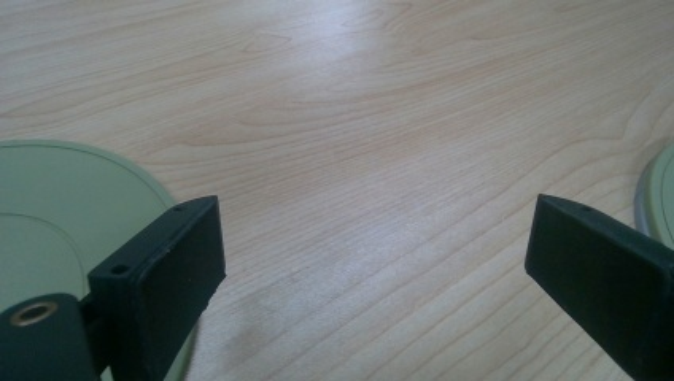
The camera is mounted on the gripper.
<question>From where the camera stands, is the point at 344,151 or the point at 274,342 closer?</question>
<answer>the point at 274,342</answer>
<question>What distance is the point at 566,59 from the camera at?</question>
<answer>0.238 m</answer>
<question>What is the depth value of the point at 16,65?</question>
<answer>0.185 m</answer>
